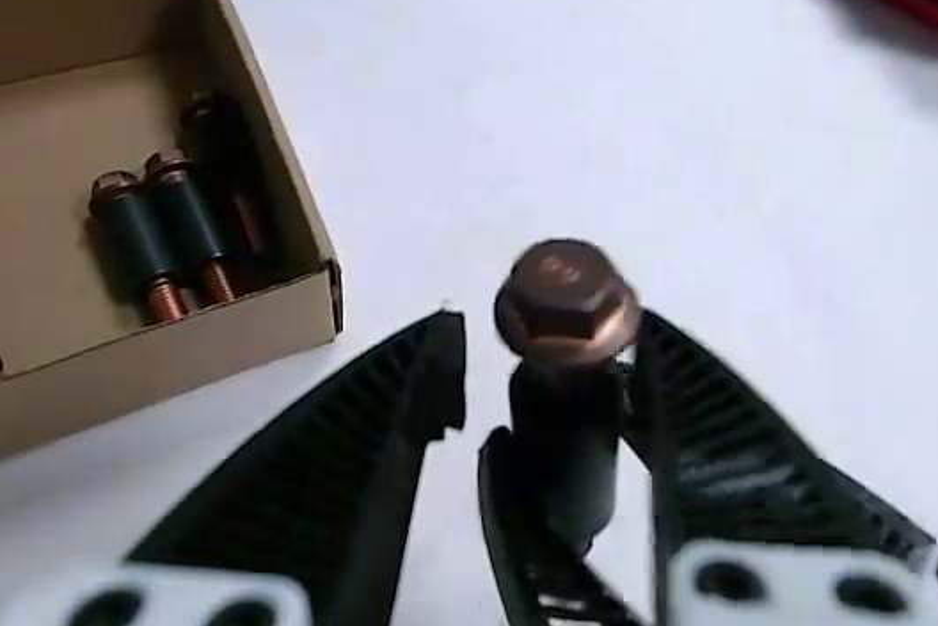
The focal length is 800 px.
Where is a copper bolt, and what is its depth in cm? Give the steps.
Position in the image: (567, 310)
Opposite edges: (521, 257), (605, 361)
Span in the image = sqrt((605 - 521)**2 + (361 - 257)**2) = 134 px
True span ~ 1.9 cm
Distance from the camera = focal length * true span / span in the image = 800 * 1.9 / 134 = 11.3 cm
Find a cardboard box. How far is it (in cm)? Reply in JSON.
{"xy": [73, 64], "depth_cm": 32.8}
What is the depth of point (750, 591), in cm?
7.4
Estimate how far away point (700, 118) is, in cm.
36.9
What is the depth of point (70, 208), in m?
0.294
